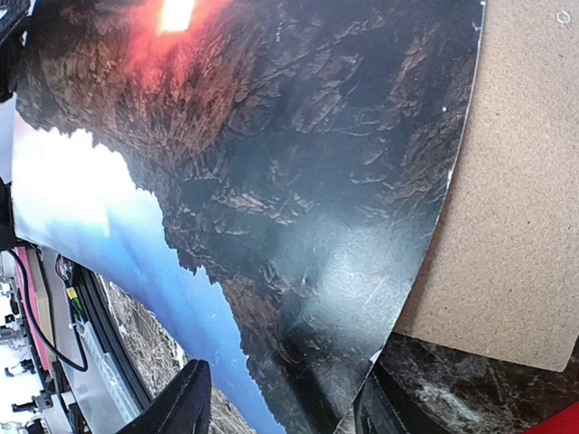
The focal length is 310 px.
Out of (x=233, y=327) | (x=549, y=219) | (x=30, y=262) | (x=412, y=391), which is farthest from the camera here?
(x=30, y=262)

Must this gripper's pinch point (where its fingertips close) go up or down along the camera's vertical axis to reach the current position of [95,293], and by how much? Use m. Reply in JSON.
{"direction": "down", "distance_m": 0.024}

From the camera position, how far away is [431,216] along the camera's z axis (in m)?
0.074

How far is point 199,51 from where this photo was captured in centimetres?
13.0

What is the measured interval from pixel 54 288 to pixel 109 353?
282 millimetres

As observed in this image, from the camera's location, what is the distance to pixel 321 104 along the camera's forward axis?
0.305 ft

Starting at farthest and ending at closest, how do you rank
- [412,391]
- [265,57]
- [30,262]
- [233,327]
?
1. [30,262]
2. [233,327]
3. [265,57]
4. [412,391]

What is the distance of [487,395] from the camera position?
0.224 ft

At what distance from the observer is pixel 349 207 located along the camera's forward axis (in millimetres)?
89

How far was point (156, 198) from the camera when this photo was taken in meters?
0.161

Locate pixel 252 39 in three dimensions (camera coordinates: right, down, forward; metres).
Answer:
(-0.011, -0.071, 0.110)

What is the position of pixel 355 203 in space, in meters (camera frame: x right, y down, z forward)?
(0.021, -0.004, 0.088)

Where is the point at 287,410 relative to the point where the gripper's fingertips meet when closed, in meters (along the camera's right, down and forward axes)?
(0.002, 0.028, 0.018)

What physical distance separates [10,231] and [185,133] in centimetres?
22.8

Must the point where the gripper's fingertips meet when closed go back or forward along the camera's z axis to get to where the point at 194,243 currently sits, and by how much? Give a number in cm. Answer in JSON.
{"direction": "forward", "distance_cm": 4.8}

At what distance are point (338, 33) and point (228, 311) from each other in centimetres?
11.6

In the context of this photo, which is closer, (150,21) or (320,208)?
(320,208)

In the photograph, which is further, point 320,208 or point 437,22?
point 320,208

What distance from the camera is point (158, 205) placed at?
0.159 metres

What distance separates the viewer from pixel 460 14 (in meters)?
0.062

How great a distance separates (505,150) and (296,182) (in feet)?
0.211

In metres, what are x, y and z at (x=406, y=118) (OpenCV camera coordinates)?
(0.034, -0.027, 0.076)

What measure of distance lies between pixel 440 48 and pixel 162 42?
14.6cm

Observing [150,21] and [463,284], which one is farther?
[150,21]

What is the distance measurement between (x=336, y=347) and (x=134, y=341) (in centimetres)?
18.8

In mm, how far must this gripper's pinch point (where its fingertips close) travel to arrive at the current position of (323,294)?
31

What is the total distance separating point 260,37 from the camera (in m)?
0.108
